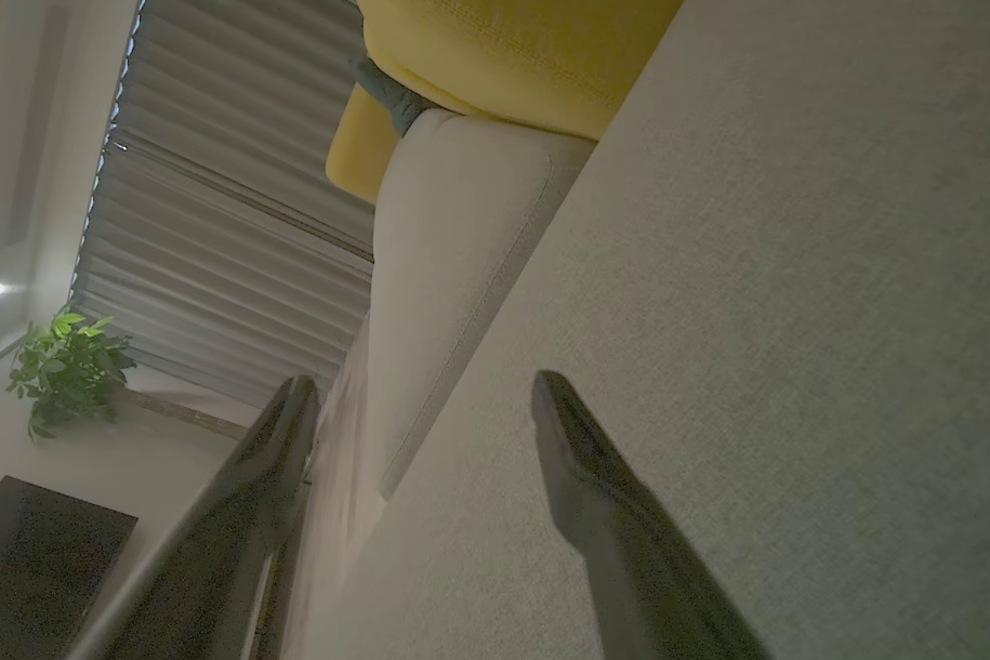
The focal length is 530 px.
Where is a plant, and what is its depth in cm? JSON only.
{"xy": [73, 360], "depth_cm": 329.2}
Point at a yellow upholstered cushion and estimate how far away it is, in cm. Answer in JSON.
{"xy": [519, 5], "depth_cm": 47.2}
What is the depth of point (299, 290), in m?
4.077
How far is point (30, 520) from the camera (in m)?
2.667
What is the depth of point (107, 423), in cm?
351.9
